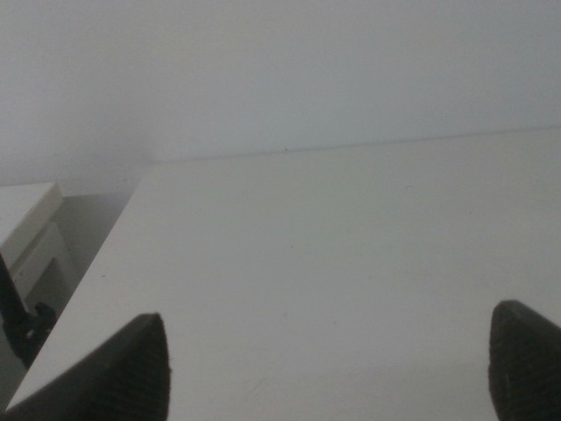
the surface at [409, 237] / the surface at [236, 137] distance: 271 mm.
the surface at [237, 336] / the surface at [21, 283] distance: 283 mm.
the surface at [380, 206] / the surface at [91, 386] distance: 435 mm.
the surface at [236, 137] distance from lens: 633 mm.
